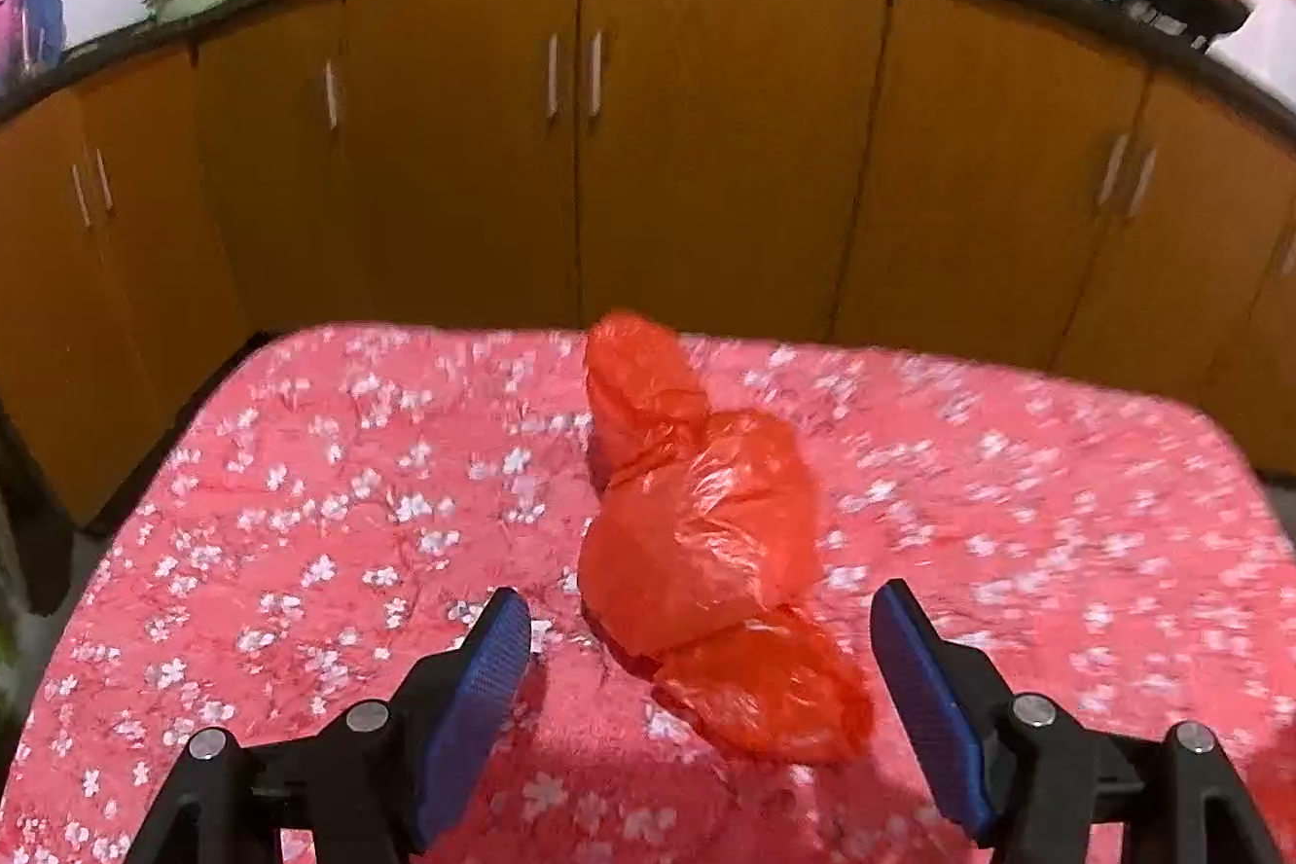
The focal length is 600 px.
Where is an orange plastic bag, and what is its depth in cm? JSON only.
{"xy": [696, 555], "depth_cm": 12.7}
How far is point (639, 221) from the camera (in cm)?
78.7
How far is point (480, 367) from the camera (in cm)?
23.9
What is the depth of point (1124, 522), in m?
0.201
